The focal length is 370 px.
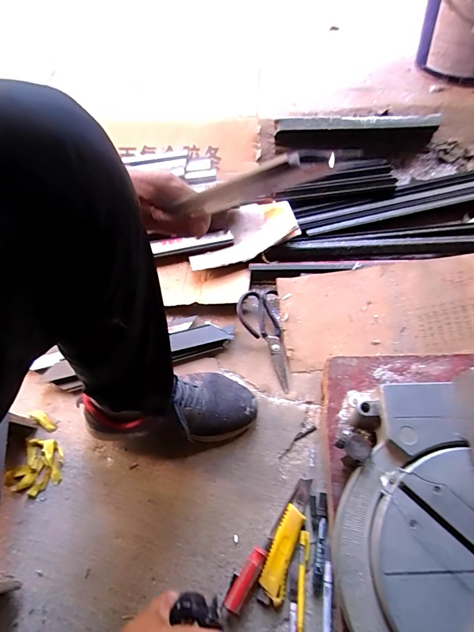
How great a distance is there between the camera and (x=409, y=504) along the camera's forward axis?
1.502 ft

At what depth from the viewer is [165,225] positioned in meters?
0.46

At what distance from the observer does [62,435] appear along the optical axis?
664 millimetres

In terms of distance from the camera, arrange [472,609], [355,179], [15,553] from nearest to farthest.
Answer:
[472,609]
[15,553]
[355,179]

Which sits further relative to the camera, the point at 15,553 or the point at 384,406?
the point at 15,553

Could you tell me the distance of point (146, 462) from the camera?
0.63 meters

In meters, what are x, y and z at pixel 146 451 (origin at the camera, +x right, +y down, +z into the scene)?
(-0.148, 0.230, 0.632)

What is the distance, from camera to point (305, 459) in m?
0.60

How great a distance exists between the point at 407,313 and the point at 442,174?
404 mm

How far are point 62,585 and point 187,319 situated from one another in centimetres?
46.1

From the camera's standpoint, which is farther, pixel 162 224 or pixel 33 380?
pixel 33 380

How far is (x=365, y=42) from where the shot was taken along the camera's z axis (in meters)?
1.18

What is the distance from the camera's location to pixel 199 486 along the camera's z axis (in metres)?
0.59

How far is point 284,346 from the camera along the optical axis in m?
0.69

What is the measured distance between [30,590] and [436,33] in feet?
4.50

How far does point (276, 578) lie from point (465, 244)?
699 mm

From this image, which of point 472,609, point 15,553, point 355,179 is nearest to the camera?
point 472,609

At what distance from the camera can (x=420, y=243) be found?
74.1cm

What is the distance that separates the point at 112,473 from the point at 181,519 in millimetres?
140

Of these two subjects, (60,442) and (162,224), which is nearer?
(162,224)

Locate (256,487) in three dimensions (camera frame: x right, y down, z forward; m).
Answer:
(0.034, 0.279, 0.587)

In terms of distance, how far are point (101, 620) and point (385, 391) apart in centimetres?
52.6

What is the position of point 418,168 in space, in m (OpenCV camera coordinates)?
(0.433, -0.347, 0.867)
